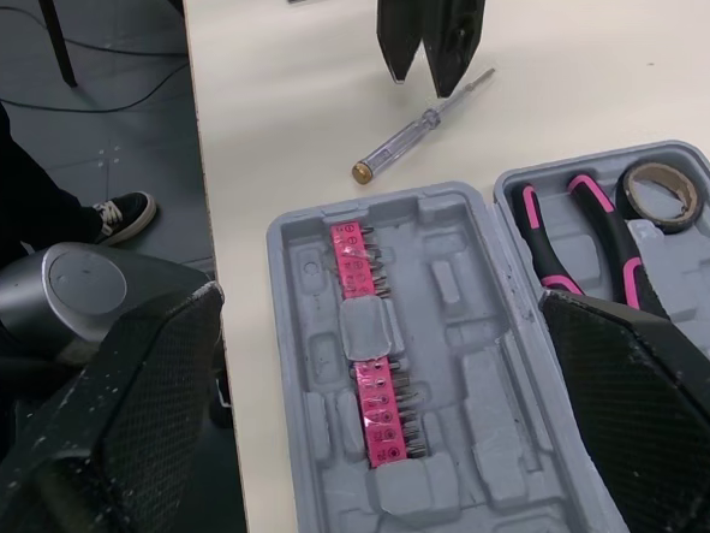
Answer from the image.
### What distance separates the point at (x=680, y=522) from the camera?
The distance from the camera to the point at (x=680, y=522) is 6.3 centimeters.

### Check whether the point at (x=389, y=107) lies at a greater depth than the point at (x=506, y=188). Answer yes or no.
Yes

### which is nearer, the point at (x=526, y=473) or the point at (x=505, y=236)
Between the point at (x=505, y=236) and the point at (x=526, y=473), the nearer to the camera turns out to be the point at (x=526, y=473).

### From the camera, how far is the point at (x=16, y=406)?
The point at (x=16, y=406) is at a depth of 27.7 centimeters.

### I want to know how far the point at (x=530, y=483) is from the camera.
The point at (x=530, y=483) appears at a camera distance of 19.9 centimeters.

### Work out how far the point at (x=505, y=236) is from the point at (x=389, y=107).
The segment joining the point at (x=505, y=236) and the point at (x=389, y=107) has a length of 12.6 centimeters.

